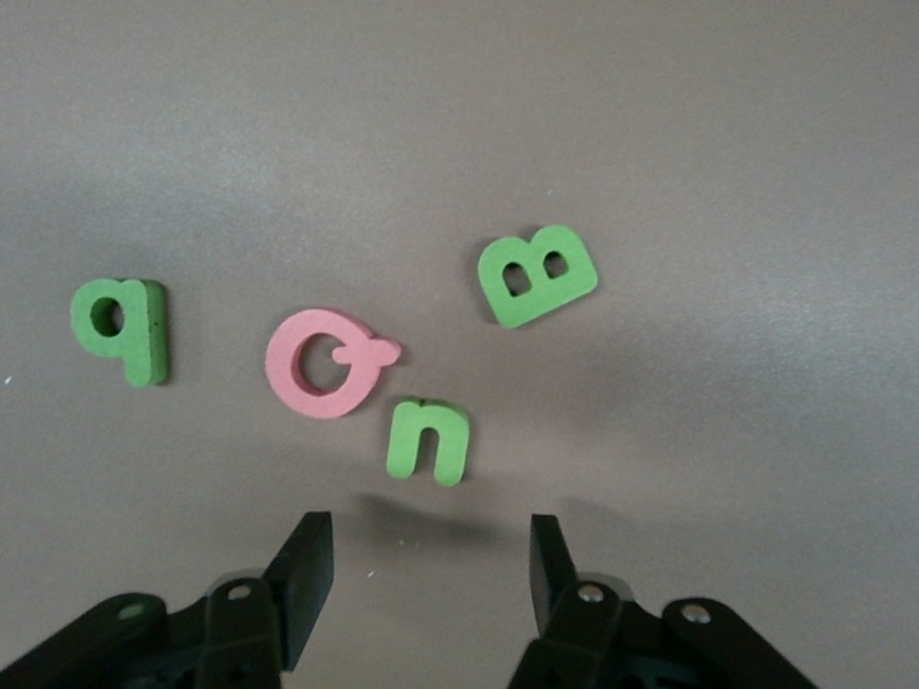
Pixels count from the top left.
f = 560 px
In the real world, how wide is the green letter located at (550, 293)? 3.0 cm
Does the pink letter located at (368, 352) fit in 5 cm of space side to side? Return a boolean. true
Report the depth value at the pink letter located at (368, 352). 16.3 cm
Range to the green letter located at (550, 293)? 15.9 cm
